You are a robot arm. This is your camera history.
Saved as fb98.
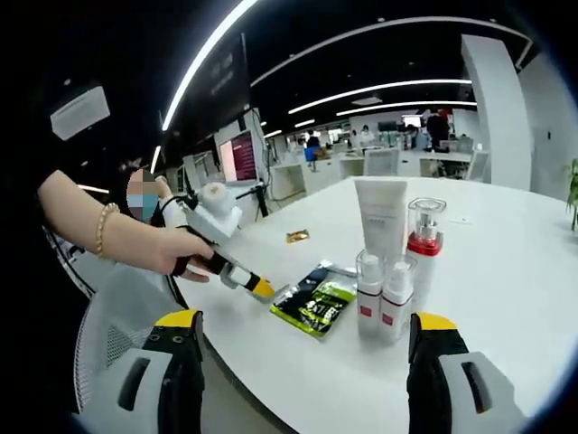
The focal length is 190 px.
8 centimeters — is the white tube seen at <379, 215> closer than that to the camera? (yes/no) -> No.
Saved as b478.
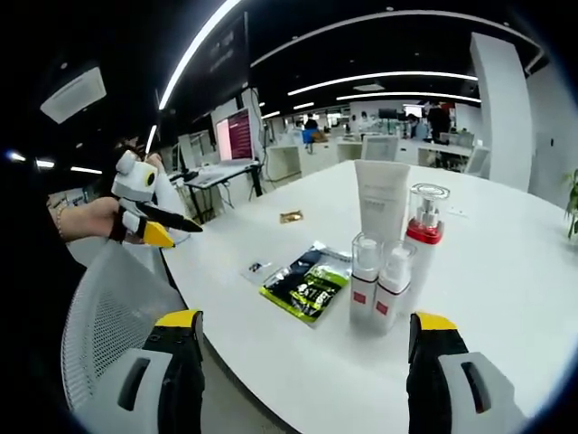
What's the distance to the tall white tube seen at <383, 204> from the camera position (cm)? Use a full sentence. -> The depth at the tall white tube seen at <383, 204> is 18.2 centimeters.
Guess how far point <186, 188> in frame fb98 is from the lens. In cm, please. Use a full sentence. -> Point <186, 188> in frame fb98 has a depth from the camera of 133.0 centimeters.
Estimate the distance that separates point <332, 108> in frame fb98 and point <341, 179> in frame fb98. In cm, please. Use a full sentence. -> The distance from point <332, 108> in frame fb98 to point <341, 179> in frame fb98 is 355.7 centimeters.
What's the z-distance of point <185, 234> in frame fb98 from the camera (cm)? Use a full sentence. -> The range from the camera to point <185, 234> in frame fb98 is 21.4 centimeters.
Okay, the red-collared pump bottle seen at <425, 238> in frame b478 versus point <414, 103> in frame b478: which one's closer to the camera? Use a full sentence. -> Of the red-collared pump bottle seen at <425, 238> in frame b478 and point <414, 103> in frame b478, the lower depth value goes to the red-collared pump bottle seen at <425, 238> in frame b478.
